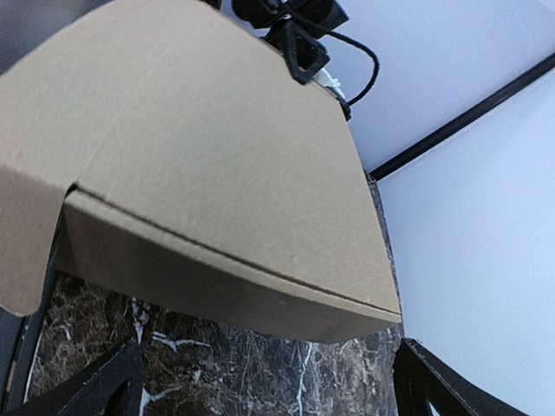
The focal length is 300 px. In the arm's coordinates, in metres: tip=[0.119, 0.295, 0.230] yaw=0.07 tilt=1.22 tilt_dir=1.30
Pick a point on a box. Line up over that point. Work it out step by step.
Box: at (199, 147)
Spot straight below the gripper: (270, 359)
Gap right in the image ≈ -0.037 m
Gap up in the image ≈ 0.082 m
Image right, in the arm's axes = (cos(yaw), sin(yaw)) = (cos(0.07), sin(0.07)) = (0.998, 0.070)
Image up, in the arm's axes = (-sin(yaw), cos(yaw)) = (-0.070, 0.998)
Move = gap right × image right + gap up × image up = -0.037 × (0.998, 0.070) + 0.082 × (-0.070, 0.998) = (-0.043, 0.079) m
Target = tip + move = (0.119, 0.295) + (-0.043, 0.079) = (0.076, 0.374) m
Distance to move = √((-0.043)² + 0.079²) = 0.090 m
Already lined up (within 0.02 m)? 0.090 ≥ 0.02, so no
